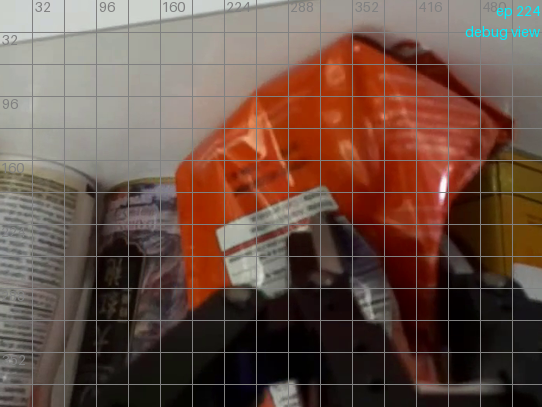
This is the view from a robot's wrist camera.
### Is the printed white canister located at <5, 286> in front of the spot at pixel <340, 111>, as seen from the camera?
no

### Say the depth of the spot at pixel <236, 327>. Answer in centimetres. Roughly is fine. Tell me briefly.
11 centimeters or so.

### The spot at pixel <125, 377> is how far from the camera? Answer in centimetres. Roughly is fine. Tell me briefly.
10 centimeters, roughly.

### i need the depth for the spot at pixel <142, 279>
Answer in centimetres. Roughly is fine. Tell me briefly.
It's about 25 centimeters away.

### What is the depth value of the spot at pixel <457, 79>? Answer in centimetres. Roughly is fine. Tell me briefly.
The camera is 16 centimeters from the spot at pixel <457, 79>.

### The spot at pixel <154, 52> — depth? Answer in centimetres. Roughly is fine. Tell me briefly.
17 centimeters.

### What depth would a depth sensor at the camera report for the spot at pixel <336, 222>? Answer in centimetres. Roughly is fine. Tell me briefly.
Depth: 16 centimeters.

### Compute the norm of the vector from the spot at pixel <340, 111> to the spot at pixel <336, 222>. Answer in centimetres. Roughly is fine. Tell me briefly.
That's roughly 3 centimeters.

